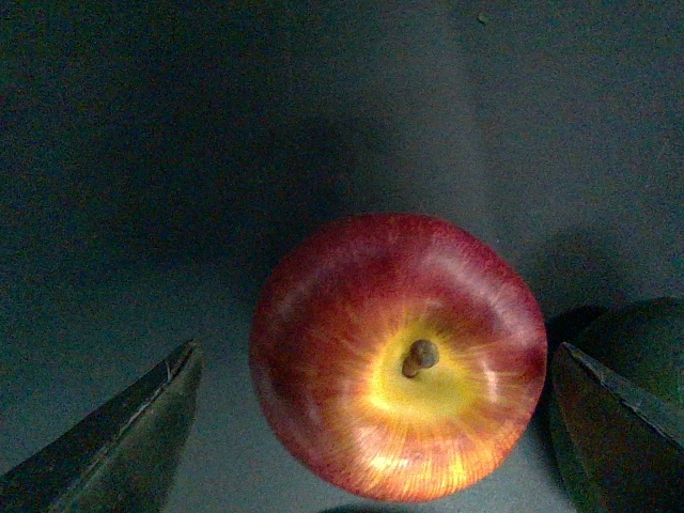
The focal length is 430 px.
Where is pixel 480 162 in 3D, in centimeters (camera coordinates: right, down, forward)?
(5.4, -3.9, 16.7)

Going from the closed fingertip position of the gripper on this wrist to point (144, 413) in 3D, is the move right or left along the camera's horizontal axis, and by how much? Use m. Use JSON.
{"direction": "left", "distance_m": 0.042}

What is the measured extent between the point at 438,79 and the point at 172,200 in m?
0.114

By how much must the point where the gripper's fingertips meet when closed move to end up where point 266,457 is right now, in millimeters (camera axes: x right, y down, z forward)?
(-36, 51, 58)

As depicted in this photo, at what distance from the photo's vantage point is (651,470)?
7.3 cm

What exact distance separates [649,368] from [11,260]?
0.714ft

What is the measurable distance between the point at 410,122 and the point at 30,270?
156 millimetres

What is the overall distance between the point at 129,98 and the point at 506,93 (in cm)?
14.8

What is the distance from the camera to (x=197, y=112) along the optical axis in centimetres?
16.4

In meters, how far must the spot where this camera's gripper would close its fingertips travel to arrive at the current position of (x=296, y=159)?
0.093

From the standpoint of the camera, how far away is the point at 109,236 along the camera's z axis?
16.1 cm

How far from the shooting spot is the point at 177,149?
0.536ft

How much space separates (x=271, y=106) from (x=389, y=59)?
5.0 cm

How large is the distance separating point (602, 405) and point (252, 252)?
12.1 cm

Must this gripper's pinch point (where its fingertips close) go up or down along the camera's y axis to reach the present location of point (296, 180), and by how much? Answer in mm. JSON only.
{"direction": "up", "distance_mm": 54}

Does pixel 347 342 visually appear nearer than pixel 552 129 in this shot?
Yes

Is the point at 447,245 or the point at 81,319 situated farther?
the point at 81,319

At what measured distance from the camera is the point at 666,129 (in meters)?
0.171

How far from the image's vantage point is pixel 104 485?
6.5cm

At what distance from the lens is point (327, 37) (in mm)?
167

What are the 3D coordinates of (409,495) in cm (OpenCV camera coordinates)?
(1.5, 5.3, 9.5)

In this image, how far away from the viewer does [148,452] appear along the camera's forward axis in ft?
0.250

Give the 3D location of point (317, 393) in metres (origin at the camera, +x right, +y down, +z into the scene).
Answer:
(-0.005, 0.029, 0.092)

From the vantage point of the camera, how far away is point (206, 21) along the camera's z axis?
6.53 inches

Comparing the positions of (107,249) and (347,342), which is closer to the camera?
(347,342)
